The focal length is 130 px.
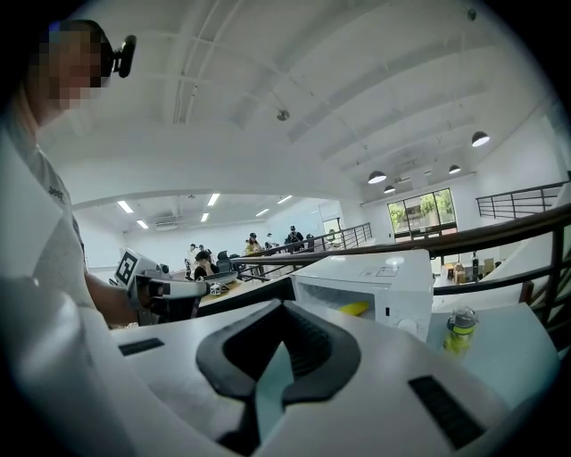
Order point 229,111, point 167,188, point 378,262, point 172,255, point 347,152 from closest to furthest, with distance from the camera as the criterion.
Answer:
point 378,262 < point 167,188 < point 229,111 < point 347,152 < point 172,255

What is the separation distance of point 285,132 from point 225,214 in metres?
4.26

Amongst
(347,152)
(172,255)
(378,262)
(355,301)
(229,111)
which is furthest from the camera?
(172,255)

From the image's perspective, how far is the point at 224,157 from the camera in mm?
2105

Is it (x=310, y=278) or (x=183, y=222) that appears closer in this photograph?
(x=310, y=278)

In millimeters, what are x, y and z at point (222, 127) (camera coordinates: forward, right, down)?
(2070, -1210, -2012)

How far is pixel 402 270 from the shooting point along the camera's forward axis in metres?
0.25

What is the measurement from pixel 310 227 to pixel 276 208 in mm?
1804

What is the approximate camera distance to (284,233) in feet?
18.96

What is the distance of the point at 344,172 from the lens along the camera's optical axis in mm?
4917

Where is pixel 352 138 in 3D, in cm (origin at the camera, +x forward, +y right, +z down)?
(323.4, 195.0, -271.2)

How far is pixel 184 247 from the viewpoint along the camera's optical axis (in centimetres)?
523.2

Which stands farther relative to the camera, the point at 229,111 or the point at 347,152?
the point at 347,152

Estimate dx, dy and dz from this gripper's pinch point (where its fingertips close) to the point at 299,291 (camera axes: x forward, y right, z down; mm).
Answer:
(371, 58, 168)

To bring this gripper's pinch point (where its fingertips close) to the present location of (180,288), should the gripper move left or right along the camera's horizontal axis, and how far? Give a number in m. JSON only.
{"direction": "left", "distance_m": 0.153}

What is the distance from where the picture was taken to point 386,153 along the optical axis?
366.9 centimetres

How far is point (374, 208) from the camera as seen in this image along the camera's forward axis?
604.6 cm

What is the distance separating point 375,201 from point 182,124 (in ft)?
24.29

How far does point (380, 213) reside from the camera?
5931mm

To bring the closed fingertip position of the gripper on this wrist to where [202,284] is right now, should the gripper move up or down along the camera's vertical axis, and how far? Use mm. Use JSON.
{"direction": "down", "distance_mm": 32}

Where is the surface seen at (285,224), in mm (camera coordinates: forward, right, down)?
(5814, -29, -324)

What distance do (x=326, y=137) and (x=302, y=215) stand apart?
10.067 feet

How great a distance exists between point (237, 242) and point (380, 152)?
22.685 ft

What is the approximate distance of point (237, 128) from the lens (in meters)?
2.28

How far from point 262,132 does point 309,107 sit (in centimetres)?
116.0

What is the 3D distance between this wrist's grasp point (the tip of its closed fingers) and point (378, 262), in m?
0.39

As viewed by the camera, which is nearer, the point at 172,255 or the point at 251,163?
the point at 251,163
